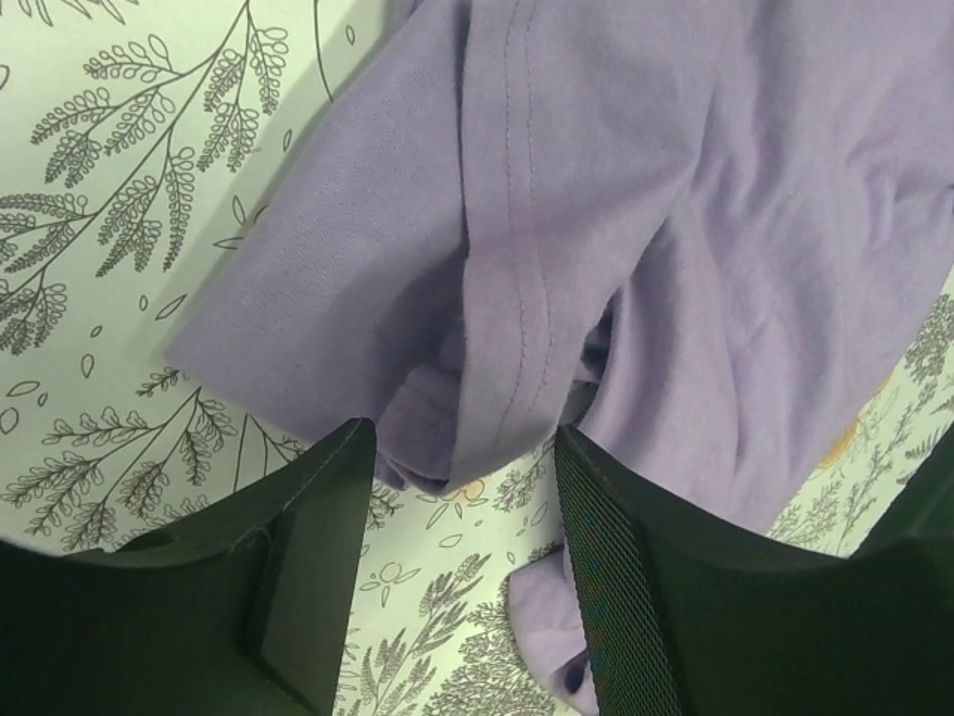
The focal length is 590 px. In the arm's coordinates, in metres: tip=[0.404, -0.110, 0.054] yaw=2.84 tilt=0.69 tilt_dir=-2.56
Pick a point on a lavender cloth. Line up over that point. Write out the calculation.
Lavender cloth: at (723, 172)
Where the gripper would land: (425, 402)
Offset right in the image ~ 0.118 m
Offset up in the image ~ 0.061 m
Image right, in the arm's axes = (cos(yaw), sin(yaw)) = (cos(2.84), sin(2.84)) = (-0.955, 0.297)
Image up, in the arm's axes = (-sin(yaw), cos(yaw)) = (-0.297, -0.955)
Move = offset right * image right + offset up * image up = 0.118 * (-0.955, 0.297) + 0.061 * (-0.297, -0.955) = (-0.131, -0.023) m
Target = tip + move = (0.404, -0.110) + (-0.131, -0.023) = (0.273, -0.133) m
Length of the move = sqrt((-0.131)**2 + (-0.023)**2) = 0.133 m
Lined up before the move (within 0.02 m)? 0.133 >= 0.02, so no
